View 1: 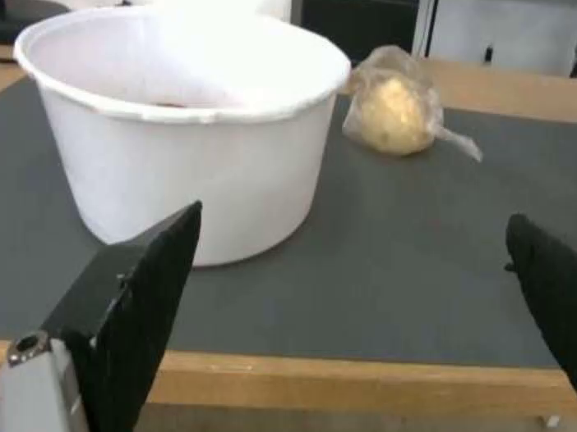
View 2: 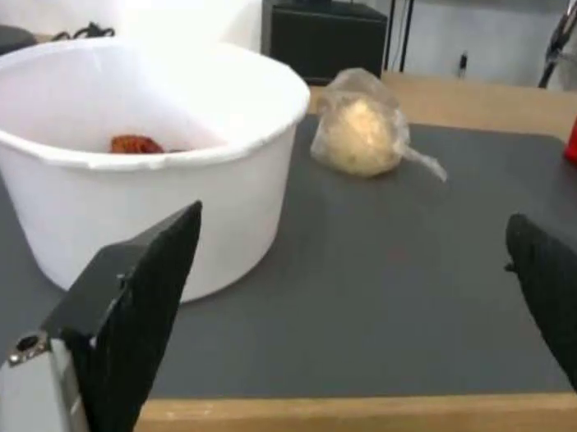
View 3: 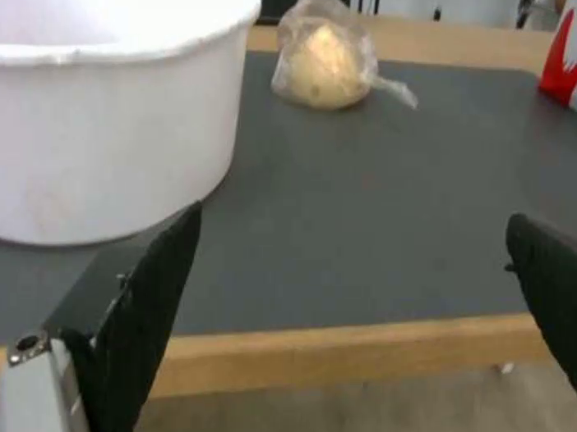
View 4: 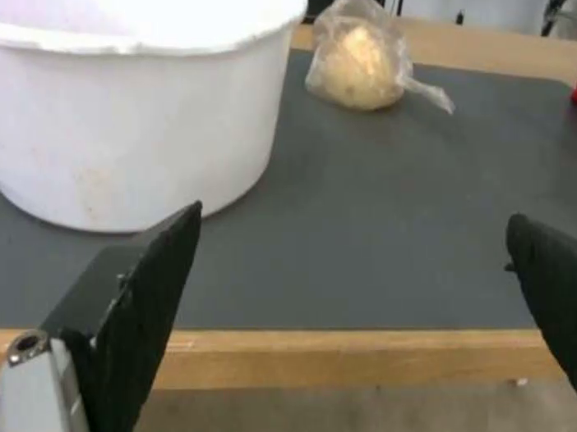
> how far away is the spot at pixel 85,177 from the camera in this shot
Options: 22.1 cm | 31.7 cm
22.1 cm
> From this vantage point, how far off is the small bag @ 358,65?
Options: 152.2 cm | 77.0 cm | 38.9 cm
38.9 cm
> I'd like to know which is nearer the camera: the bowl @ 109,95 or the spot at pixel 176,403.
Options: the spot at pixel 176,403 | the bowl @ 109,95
the bowl @ 109,95
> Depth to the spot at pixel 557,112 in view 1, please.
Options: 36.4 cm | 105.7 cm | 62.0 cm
62.0 cm
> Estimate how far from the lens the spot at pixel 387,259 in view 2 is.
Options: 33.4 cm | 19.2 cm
33.4 cm
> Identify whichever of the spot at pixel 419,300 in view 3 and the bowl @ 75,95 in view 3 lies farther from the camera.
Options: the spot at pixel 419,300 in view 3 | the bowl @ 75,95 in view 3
the spot at pixel 419,300 in view 3
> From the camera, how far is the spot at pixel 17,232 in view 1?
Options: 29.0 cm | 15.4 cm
29.0 cm
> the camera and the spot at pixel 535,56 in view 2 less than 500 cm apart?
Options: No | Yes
Yes
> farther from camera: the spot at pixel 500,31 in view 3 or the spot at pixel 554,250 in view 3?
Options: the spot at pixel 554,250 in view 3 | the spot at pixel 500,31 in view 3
the spot at pixel 500,31 in view 3
